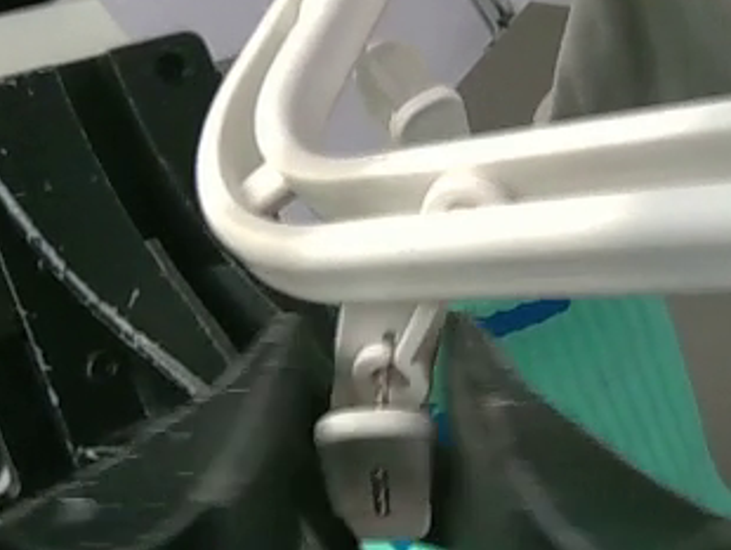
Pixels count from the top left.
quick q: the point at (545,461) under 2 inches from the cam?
Nope
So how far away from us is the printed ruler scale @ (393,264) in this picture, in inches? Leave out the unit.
No printed ruler scale in this image
